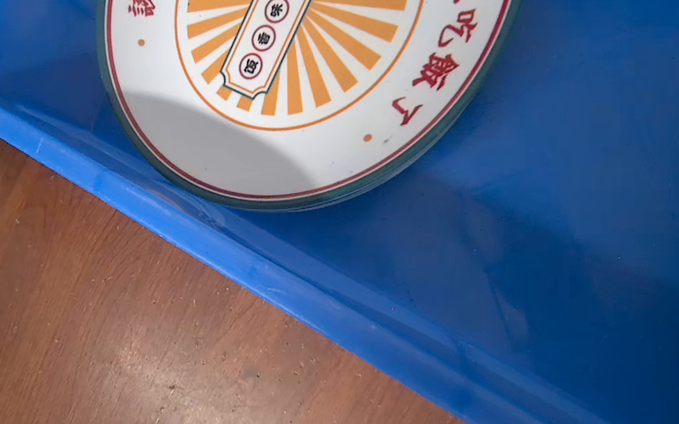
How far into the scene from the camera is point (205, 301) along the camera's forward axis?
0.262 meters

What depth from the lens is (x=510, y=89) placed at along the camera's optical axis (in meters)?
0.249

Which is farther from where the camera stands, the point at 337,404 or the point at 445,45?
the point at 337,404

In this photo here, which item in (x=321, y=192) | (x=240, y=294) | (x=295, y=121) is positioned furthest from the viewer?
(x=240, y=294)

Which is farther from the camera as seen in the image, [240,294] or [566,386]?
[240,294]

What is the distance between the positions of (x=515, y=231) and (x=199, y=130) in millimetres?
158

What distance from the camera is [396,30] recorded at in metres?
0.226

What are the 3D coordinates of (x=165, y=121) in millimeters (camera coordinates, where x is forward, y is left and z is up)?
(229, 92, 45)

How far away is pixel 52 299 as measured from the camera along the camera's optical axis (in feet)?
0.904

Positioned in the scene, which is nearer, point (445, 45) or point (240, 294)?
point (445, 45)

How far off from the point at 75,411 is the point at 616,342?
0.297 metres

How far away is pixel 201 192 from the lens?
0.213 m

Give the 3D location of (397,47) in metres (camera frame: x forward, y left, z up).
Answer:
(0.226, -0.022, 0.069)

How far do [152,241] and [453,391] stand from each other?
19.7 centimetres

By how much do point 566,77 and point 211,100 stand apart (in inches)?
6.51

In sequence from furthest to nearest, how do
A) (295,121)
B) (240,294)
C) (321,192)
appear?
(240,294)
(295,121)
(321,192)

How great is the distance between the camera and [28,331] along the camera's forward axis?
27.5cm

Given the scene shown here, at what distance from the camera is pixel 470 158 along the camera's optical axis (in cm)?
24.7

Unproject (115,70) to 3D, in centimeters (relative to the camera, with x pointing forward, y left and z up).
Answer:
(23.0, 12.1, 7.3)

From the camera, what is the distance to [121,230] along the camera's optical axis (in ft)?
0.899

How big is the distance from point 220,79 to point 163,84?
0.032 m

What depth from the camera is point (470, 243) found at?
9.58 inches

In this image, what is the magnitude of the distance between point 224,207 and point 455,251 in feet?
0.373
